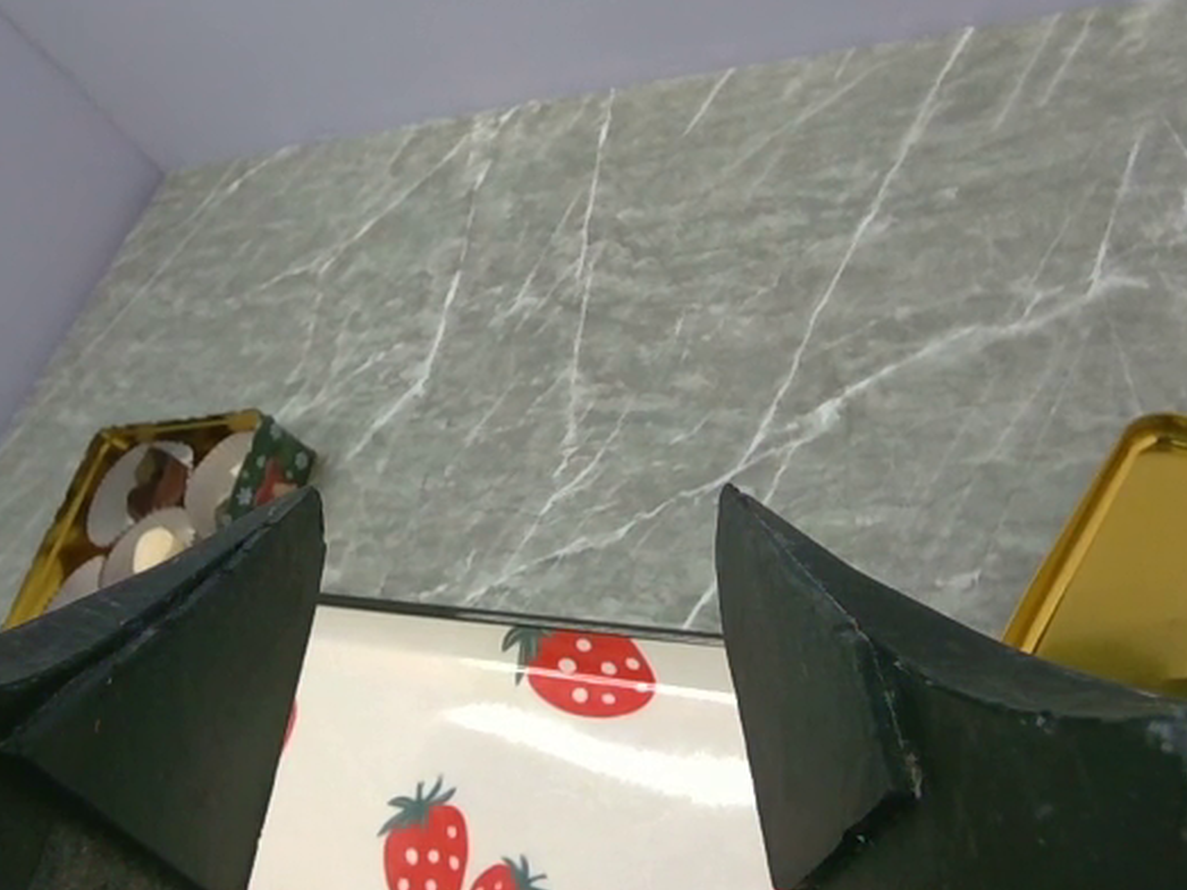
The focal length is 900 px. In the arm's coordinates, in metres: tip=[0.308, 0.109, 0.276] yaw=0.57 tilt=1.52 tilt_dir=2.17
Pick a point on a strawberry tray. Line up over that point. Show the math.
Strawberry tray: pixel (500, 782)
Spot straight below the gripper: (857, 822)
Gap right in the picture ~ -0.155 m
Gap up in the picture ~ 0.029 m
Picture right, in the arm's axes = (cos(yaw), sin(yaw)) = (cos(0.57), sin(0.57)) = (0.842, 0.540)
Picture up, in the arm's axes = (-sin(yaw), cos(yaw)) = (-0.540, 0.842)
Move = gap right * picture right + gap up * picture up = -0.155 * (0.842, 0.540) + 0.029 * (-0.540, 0.842) = (-0.146, -0.059) m
Target = tip + move = (0.308, 0.109) + (-0.146, -0.059) = (0.162, 0.050) m
Length of the move = sqrt((-0.146)**2 + (-0.059)**2) = 0.157 m
Already lined up (within 0.02 m)? 0.157 >= 0.02, so no
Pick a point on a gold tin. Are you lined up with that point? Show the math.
Gold tin: pixel (1142, 598)
Spot straight below the gripper: (857, 822)
Gap right in the picture ~ 0.119 m
Gap up in the picture ~ 0.066 m
Picture right, in the arm's axes = (cos(yaw), sin(yaw)) = (cos(0.57), sin(0.57)) = (0.842, 0.540)
Picture up, in the arm's axes = (-sin(yaw), cos(yaw)) = (-0.540, 0.842)
Move = gap right * picture right + gap up * picture up = 0.119 * (0.842, 0.540) + 0.066 * (-0.540, 0.842) = (0.065, 0.120) m
Target = tip + move = (0.308, 0.109) + (0.065, 0.120) = (0.373, 0.229) m
Length of the move = sqrt(0.065**2 + 0.120**2) = 0.136 m
Lined up (within 0.02 m)? 0.136 >= 0.02, so no
